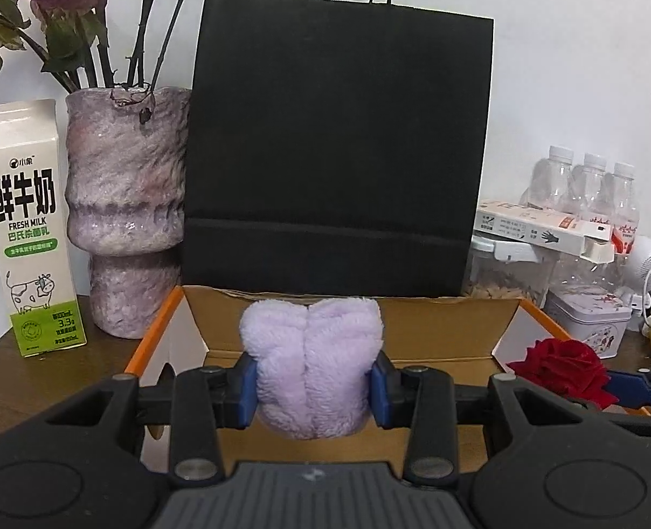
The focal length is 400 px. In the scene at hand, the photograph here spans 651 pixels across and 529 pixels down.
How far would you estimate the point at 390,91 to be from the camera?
30.3cm

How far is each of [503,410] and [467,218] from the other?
0.28 metres

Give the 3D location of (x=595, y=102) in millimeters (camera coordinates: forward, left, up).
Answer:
(417, -363, 213)

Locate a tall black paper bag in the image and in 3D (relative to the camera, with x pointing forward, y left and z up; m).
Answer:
(339, 152), at (0.319, -0.011, 0.091)

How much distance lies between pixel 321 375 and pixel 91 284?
1.100 ft

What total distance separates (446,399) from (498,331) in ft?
1.05

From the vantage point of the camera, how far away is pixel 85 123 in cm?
27.8

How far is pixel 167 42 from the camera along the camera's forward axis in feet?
1.20

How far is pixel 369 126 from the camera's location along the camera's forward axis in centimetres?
31.3

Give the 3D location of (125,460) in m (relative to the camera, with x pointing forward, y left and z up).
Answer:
(0.057, 0.034, -0.034)

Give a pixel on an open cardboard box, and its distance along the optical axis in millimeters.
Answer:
(425, 325), 361 millimeters

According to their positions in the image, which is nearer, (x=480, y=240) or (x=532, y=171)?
(x=480, y=240)

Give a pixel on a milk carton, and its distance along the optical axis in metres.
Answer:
(29, 228), 0.274 metres

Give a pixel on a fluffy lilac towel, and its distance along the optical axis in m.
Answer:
(312, 363), 0.124 m

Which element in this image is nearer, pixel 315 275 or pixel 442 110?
pixel 442 110

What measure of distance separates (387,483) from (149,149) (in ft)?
1.05

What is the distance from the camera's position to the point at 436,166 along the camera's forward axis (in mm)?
322

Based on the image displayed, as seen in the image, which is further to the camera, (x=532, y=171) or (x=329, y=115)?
(x=532, y=171)

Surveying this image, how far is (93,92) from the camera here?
267mm

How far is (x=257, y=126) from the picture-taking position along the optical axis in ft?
1.01

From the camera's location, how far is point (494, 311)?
14.34 inches
